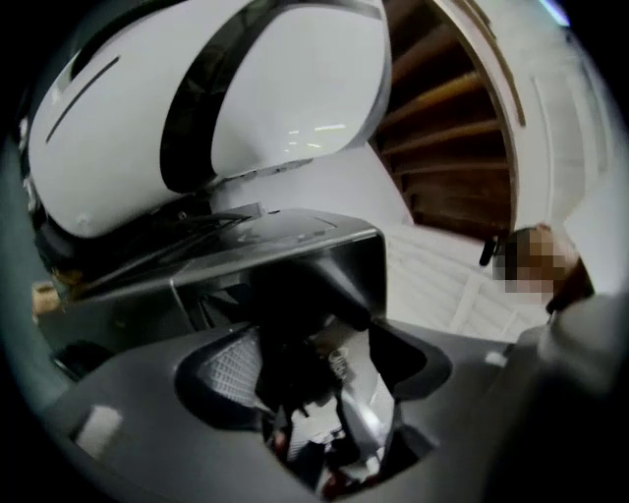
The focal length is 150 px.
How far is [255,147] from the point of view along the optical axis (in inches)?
8.30

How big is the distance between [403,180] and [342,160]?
0.79m

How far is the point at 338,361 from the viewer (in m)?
0.10

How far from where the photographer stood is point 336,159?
1327 mm

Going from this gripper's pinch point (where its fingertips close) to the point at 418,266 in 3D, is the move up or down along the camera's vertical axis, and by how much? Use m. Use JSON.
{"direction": "down", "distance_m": 0.208}

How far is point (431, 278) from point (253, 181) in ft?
8.43

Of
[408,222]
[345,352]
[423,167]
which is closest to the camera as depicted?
[345,352]

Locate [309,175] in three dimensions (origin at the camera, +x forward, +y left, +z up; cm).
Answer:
(134.1, 7.3, 72.6)

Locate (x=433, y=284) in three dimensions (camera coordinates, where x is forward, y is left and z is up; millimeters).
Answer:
(1784, -1694, -498)

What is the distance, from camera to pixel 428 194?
1.38 m

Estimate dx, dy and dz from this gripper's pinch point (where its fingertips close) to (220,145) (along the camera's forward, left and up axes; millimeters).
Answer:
(68, 157, 216)

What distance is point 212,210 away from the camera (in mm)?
1269

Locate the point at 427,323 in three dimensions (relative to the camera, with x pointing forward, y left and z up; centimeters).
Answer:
(194.4, -180.6, -120.9)

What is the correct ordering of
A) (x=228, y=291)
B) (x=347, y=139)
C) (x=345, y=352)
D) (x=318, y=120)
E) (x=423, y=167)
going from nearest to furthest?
(x=228, y=291) < (x=345, y=352) < (x=318, y=120) < (x=347, y=139) < (x=423, y=167)

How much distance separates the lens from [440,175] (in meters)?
1.04

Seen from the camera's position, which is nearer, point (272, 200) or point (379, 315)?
point (379, 315)

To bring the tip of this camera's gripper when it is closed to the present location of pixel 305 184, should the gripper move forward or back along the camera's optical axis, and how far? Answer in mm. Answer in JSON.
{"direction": "forward", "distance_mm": 1260}

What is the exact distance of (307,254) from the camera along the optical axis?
84 millimetres

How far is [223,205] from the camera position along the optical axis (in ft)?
4.20

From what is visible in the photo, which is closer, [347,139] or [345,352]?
[345,352]

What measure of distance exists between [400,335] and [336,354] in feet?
0.19

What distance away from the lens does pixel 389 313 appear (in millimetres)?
2998

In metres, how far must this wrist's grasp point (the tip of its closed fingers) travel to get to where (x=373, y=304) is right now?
0.04

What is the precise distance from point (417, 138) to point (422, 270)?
1.83 metres

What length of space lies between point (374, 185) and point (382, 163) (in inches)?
10.28

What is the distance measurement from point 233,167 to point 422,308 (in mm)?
2861
